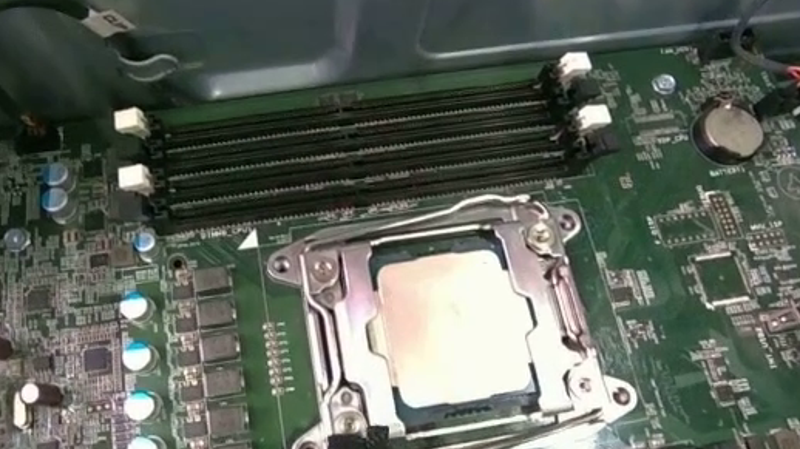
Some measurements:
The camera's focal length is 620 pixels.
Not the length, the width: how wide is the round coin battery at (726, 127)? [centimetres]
2.3 centimetres.
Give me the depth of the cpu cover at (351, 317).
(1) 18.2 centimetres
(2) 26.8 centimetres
(1)
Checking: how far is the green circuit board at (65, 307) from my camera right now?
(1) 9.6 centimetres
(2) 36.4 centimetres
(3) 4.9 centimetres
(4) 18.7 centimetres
(4)
